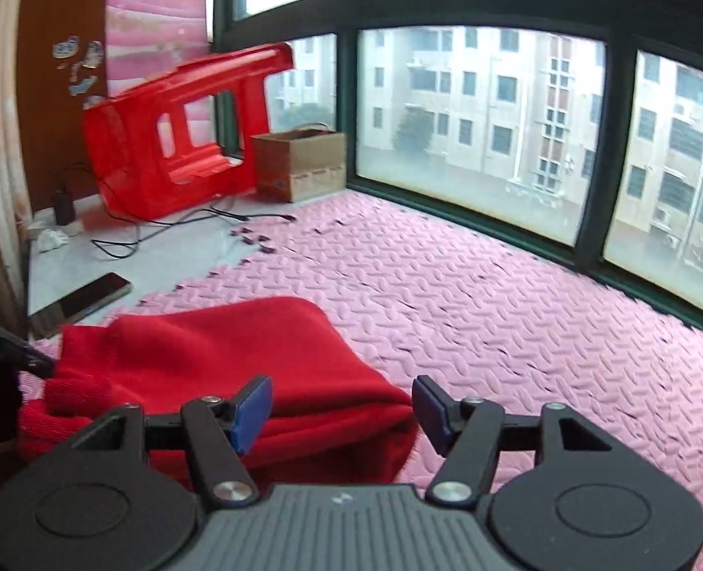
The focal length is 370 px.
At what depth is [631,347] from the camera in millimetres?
368

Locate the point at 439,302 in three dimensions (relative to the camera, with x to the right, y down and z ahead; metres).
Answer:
(0.109, 0.020, 0.453)

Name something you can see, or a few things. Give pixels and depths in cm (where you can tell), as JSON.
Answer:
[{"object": "red knitted sweater", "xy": [222, 361]}, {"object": "pink foam floor mat", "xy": [492, 306], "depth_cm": 44.6}]

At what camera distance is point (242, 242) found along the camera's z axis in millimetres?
621

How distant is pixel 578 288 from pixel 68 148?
49.94 inches

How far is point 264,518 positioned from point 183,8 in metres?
1.426

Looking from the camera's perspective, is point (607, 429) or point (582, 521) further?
point (607, 429)

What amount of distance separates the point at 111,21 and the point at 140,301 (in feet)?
3.308

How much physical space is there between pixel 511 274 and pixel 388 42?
577 millimetres

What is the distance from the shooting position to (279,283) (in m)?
0.482

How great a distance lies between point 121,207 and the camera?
72.2cm

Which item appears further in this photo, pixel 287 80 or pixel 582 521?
pixel 287 80

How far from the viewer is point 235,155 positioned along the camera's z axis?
4.091 feet

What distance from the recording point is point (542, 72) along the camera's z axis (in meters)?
0.508

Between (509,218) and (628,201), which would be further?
(509,218)

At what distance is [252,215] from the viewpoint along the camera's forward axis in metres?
0.667

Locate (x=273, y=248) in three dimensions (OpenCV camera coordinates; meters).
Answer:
(-0.121, -0.058, 0.577)

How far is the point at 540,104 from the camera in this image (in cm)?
53.9
